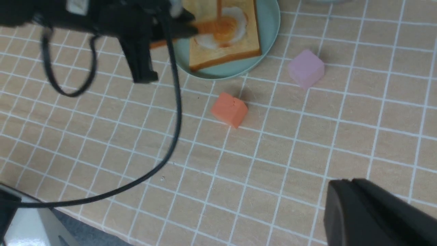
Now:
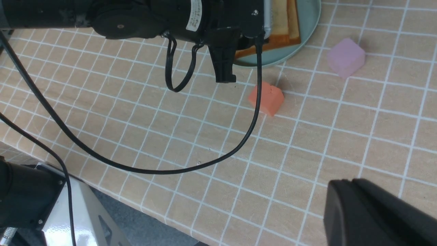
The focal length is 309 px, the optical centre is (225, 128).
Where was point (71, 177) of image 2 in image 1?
[25, 197]
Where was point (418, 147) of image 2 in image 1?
[378, 158]
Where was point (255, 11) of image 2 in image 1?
moved
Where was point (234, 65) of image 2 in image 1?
[196, 76]
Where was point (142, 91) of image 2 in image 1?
[101, 103]
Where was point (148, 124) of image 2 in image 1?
[108, 139]
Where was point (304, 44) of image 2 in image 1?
[265, 55]
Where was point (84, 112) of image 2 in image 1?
[39, 127]
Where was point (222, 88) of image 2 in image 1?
[185, 100]
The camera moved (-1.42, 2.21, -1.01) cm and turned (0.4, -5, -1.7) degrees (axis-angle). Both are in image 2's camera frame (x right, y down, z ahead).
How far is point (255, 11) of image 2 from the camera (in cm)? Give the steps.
In image 1: it moved, so can't triangulate
Estimated depth ≈ 32.0 cm
